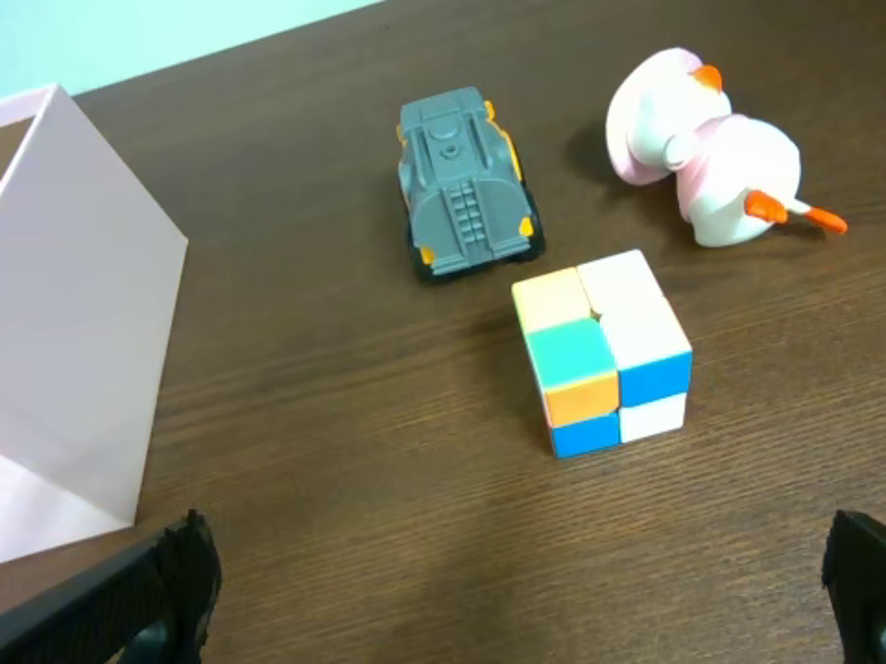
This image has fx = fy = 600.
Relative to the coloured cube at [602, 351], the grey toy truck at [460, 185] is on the left in the image.
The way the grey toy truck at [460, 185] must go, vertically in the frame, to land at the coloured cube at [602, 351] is down.
